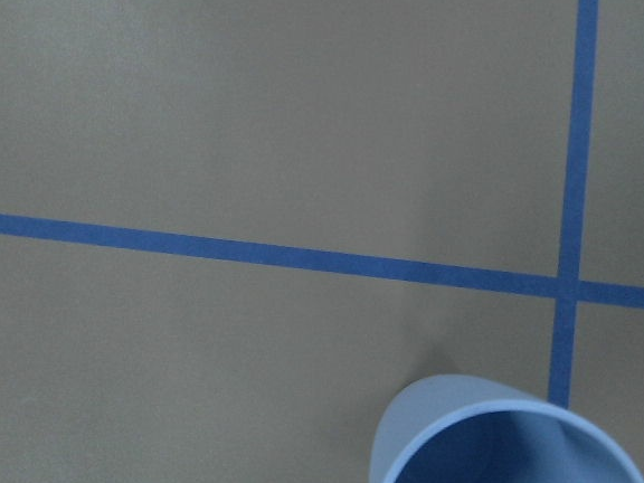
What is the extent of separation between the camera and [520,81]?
25.6cm

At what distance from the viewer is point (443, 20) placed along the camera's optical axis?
0.259 metres

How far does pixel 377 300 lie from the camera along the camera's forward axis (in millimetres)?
251

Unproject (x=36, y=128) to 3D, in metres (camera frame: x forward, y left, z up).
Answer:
(0.262, 0.144, 0.057)

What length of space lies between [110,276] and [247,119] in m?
0.103

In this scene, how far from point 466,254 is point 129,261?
0.541 feet

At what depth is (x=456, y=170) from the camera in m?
0.254

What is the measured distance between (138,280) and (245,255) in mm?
54

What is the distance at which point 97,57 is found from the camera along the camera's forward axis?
26.3 cm

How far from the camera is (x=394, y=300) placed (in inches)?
9.87

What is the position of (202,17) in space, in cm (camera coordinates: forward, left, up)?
(26.3, 6.0, 11.4)

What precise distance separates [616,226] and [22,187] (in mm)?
292

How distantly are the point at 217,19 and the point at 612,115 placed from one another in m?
0.201

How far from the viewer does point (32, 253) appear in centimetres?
25.8

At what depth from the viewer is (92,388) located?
253 mm

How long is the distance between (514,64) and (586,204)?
77 mm

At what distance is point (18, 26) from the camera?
266 mm

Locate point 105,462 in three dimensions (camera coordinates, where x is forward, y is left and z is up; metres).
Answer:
(0.250, 0.104, -0.106)
